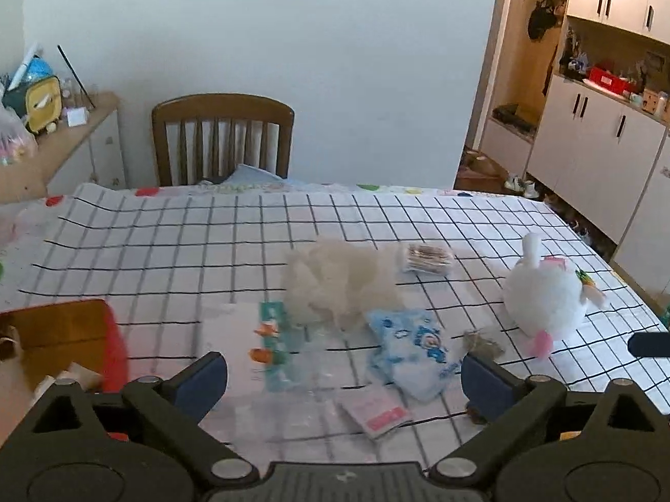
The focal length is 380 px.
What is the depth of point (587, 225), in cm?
220.4
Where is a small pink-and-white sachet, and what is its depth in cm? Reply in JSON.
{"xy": [377, 411], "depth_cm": 31.1}
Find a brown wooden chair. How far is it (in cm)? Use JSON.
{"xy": [224, 139], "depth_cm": 114.2}
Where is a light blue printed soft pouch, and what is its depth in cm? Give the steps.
Location: (412, 346)
Edges: (370, 357), (447, 354)
Apparent size = √((447 - 370)² + (357 - 354)²) = 77 px
True size ≈ 7.9 cm
Depth = focal length · true size / apparent size = 380 · 7.9 / 77 = 39.0 cm
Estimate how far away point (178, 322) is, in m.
0.374
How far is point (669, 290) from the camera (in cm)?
155.6
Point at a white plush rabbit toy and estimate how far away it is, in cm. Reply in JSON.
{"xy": [546, 297], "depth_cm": 38.0}
